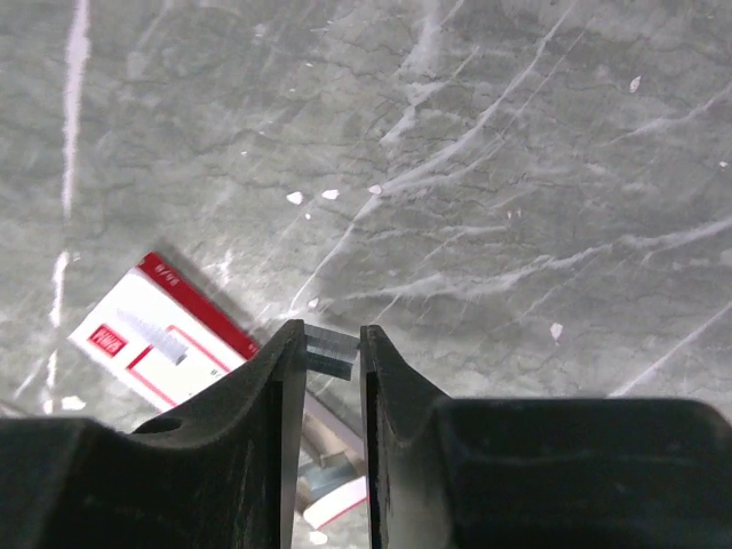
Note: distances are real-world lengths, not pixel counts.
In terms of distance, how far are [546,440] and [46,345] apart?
0.192 m

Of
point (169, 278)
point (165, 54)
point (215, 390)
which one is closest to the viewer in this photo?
point (215, 390)

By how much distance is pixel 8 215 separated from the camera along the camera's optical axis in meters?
0.156

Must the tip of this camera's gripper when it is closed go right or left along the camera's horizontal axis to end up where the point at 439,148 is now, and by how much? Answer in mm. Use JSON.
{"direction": "right", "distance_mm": 30}

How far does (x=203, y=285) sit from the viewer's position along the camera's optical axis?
16.2 cm

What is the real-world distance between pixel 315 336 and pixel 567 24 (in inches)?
4.58

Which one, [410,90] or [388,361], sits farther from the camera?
[410,90]

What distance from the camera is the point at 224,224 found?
15.4 centimetres

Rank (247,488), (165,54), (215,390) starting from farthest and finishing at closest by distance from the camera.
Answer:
(165,54) > (215,390) > (247,488)

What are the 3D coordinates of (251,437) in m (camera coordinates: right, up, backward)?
(-0.016, -0.023, -0.069)

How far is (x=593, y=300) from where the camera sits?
0.517 feet

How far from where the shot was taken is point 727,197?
143mm

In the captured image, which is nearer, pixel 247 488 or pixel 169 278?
pixel 247 488

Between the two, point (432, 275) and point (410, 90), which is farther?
point (432, 275)

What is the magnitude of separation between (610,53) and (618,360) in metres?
0.096

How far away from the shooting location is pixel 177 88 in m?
0.138

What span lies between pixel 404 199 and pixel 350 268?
2.8 centimetres

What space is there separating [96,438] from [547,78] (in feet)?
0.443

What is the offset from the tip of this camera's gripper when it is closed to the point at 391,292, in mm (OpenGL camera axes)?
(18, 12, -11)

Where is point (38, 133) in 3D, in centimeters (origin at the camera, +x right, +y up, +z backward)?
(-9.8, 4.2, -14.5)

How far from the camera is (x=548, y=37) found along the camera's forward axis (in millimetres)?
129

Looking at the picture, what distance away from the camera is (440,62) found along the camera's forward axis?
13.2 centimetres

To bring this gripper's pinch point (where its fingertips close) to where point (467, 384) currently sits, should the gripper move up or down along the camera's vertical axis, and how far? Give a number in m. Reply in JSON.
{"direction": "down", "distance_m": 0.020}

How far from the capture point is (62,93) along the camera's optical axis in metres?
0.140

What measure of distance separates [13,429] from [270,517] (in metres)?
0.059

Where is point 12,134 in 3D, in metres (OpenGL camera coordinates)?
(-0.107, 0.042, -0.145)

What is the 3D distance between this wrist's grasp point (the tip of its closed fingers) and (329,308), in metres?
0.016
